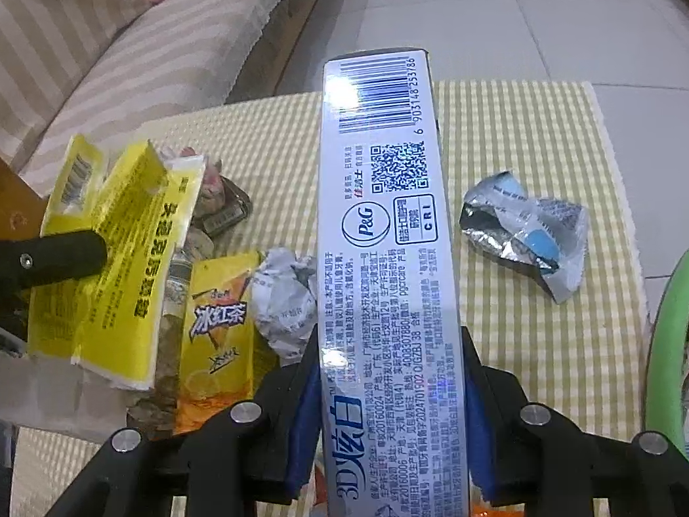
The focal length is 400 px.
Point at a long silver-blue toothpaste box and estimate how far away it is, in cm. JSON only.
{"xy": [382, 190], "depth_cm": 11.3}
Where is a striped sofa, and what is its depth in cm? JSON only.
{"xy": [94, 14], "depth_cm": 81.5}
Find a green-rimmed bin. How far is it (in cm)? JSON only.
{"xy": [661, 342], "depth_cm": 18.2}
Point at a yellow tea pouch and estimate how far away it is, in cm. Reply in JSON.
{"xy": [219, 322], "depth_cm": 23.2}
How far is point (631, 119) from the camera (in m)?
0.884
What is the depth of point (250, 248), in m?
0.306
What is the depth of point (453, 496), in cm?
8.2
